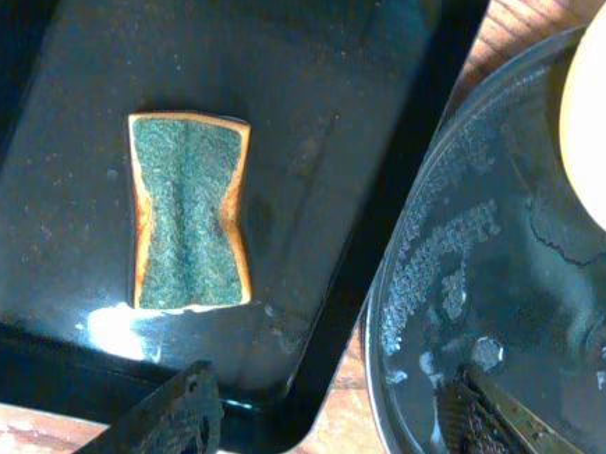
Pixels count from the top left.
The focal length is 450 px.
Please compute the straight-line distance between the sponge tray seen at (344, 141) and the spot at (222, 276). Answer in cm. 9.7
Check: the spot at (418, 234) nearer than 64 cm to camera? yes
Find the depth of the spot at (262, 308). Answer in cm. 24.9
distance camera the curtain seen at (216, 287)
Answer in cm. no curtain in this image
